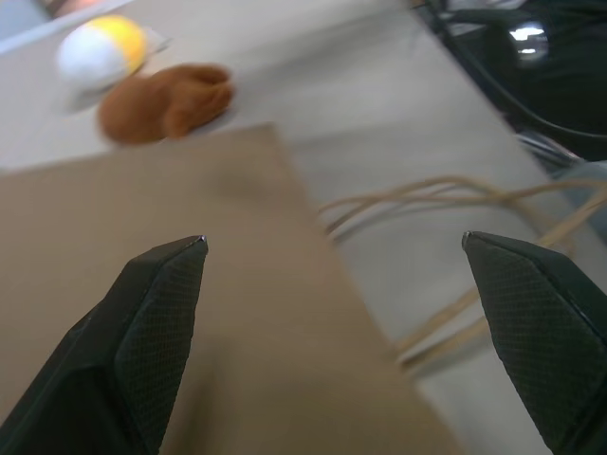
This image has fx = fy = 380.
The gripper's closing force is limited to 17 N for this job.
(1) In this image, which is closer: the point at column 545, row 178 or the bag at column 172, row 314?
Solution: The bag at column 172, row 314.
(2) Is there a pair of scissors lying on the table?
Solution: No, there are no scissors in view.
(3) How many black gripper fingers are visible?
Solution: Two black gripper fingers are visible.
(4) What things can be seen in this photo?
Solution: In view are a brown paper bag with cord handles, a fuzzy brown object, a rounded white and yellow object, a pale table, something dark and shiny at the top right, and the black gripper fingers.
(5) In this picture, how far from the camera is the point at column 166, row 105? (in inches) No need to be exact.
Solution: The camera is 11 inches from the point at column 166, row 105.
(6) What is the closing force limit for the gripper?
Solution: The closing force limit is 17 N.
